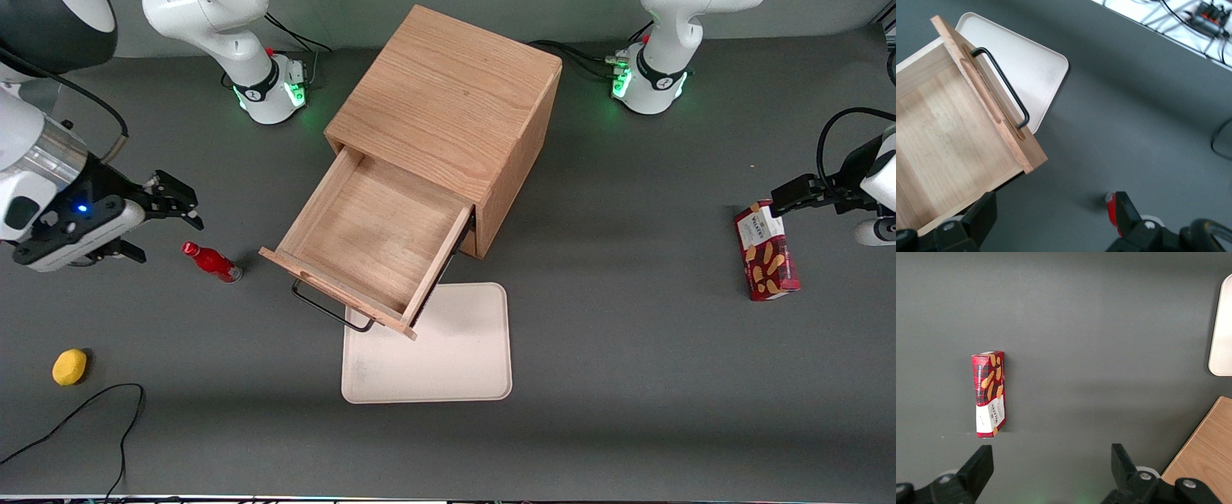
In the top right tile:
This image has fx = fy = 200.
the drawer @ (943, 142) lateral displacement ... 25cm to the left
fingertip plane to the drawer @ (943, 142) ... 26cm
